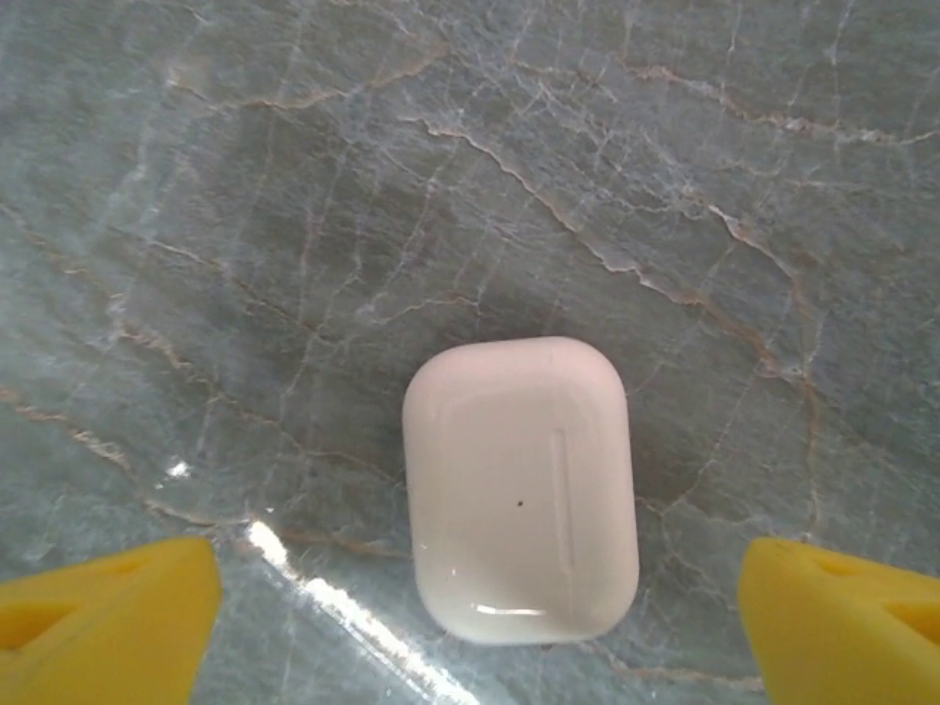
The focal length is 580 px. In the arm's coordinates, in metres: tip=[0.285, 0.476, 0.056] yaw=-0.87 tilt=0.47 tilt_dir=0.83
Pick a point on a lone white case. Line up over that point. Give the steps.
Lone white case: pixel (522, 488)
Going straight down, the gripper lands at: (482, 536)
Error right in the picture ≈ 0.008 m
Error up in the picture ≈ 0.009 m
Picture right, in the arm's axes = (cos(yaw), sin(yaw)) = (cos(-0.87), sin(-0.87)) = (0.645, -0.764)
Picture up, in the arm's axes = (-sin(yaw), cos(yaw)) = (0.764, 0.645)
Move = error right × picture right + error up × picture up = 0.008 × (0.645, -0.764) + 0.009 × (0.764, 0.645) = (0.012, 0.000) m
Target = tip + move = (0.285, 0.476) + (0.012, 0.000) = (0.297, 0.476) m
Length of the move = √(0.012² + 0.000²) = 0.012 m
Lined up to begin with (within 0.02 m)? 0.012 < 0.02, so yes
